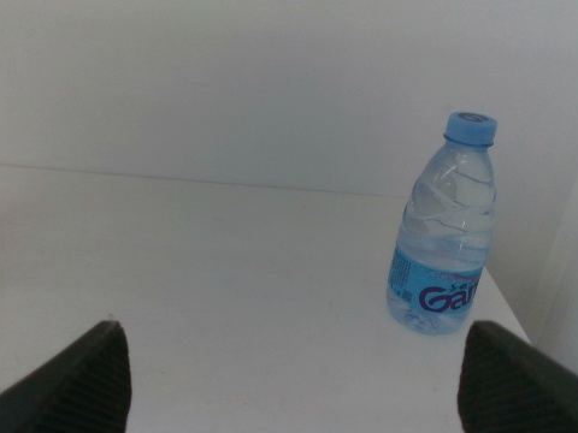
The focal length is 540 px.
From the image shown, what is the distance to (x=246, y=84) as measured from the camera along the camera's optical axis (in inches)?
22.85

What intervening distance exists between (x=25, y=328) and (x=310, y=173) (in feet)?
1.165

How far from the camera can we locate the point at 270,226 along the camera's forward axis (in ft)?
1.827

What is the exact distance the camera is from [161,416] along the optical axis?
0.322m

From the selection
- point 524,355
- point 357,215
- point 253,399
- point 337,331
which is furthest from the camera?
point 357,215

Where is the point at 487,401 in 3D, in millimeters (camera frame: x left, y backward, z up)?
(-38, -108, -36)

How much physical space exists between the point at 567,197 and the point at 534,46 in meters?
0.182

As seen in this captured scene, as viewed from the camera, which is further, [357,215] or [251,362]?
[357,215]

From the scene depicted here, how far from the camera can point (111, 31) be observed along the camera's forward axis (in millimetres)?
553

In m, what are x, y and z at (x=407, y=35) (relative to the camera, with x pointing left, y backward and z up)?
(-0.119, -0.559, 0.183)

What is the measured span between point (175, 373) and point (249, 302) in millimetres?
97

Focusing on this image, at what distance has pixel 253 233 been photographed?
539 mm

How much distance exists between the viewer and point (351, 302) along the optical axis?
0.451m

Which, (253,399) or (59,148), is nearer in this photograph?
(253,399)

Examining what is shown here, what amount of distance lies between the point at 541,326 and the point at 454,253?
1.127 ft

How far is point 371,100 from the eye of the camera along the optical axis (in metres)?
0.591

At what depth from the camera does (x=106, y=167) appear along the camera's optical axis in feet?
2.057
